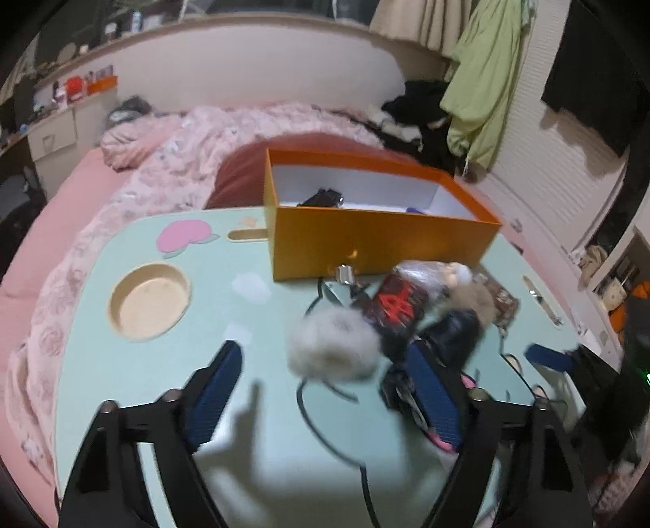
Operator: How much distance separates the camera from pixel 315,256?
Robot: around 18.4 cm
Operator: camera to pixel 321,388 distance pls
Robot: around 14.3 cm
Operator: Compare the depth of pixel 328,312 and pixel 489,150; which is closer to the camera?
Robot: pixel 328,312
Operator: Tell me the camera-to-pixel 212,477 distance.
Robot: around 9.1 cm
